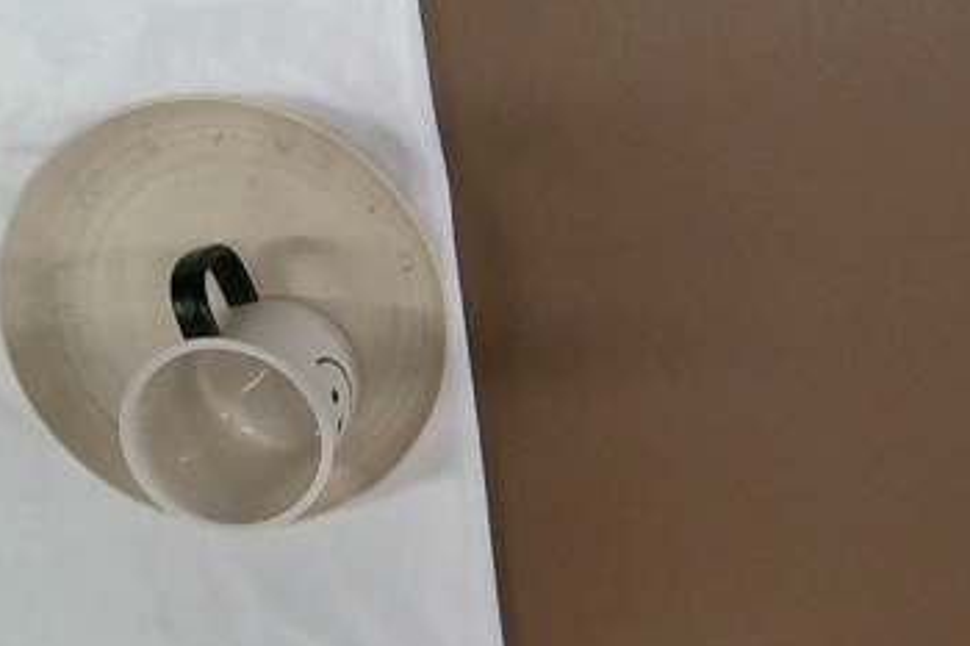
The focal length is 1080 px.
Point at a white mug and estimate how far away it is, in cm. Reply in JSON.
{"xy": [231, 422], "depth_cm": 56.8}
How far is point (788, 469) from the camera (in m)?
0.594
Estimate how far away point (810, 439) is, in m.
0.589
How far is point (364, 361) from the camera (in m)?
0.562
